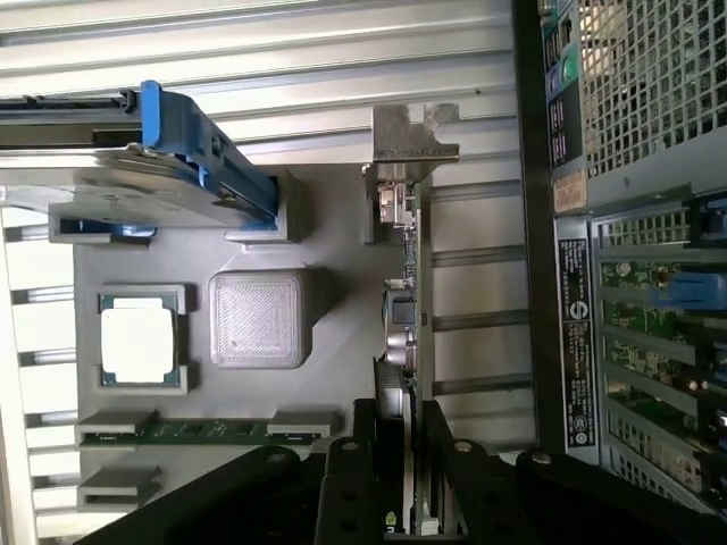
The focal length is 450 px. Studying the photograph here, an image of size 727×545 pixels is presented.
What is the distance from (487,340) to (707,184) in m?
0.156

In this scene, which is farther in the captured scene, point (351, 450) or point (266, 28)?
point (266, 28)

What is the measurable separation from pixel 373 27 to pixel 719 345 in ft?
0.791

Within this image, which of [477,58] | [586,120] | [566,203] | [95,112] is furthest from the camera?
[477,58]

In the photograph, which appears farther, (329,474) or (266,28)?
(266,28)

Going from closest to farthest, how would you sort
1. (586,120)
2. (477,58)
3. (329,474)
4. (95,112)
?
(329,474) → (95,112) → (586,120) → (477,58)

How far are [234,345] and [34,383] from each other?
0.235 metres

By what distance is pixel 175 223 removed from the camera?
0.243 metres

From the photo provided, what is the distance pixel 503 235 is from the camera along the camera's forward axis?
0.887 ft

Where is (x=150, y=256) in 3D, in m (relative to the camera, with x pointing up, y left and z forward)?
(0.013, 0.128, 0.269)

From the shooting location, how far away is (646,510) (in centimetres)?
8.1

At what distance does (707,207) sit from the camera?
0.438ft

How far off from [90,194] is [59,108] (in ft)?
0.170

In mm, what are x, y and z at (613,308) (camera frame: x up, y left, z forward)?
(-17, -140, 248)

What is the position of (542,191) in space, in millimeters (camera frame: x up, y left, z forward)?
(49, -101, 251)

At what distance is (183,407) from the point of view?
27.0 cm

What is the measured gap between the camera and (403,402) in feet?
0.446

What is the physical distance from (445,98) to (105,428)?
27.5cm

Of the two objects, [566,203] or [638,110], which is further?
[566,203]

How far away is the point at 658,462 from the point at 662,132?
142 millimetres

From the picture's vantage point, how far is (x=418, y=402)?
0.135 meters

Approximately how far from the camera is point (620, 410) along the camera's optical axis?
0.233 metres

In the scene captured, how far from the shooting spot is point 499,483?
3.43 inches
